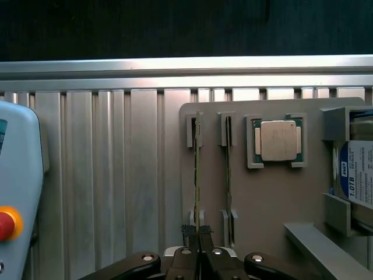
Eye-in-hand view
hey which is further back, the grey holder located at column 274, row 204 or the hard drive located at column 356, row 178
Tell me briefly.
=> The grey holder, it's more distant.
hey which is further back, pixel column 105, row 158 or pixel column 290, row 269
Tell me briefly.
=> Pixel column 105, row 158, it's more distant.
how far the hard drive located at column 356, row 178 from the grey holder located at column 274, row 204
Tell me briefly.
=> About 85 mm.
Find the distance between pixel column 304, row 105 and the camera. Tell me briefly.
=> Somewhere near 258 mm.
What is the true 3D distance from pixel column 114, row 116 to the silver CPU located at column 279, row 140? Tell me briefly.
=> Just about 190 mm.
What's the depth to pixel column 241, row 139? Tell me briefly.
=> Somewhere near 259 mm.
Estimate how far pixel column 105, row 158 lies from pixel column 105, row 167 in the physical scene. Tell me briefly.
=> Close to 10 mm.
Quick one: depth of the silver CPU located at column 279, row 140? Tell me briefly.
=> Roughly 245 mm.
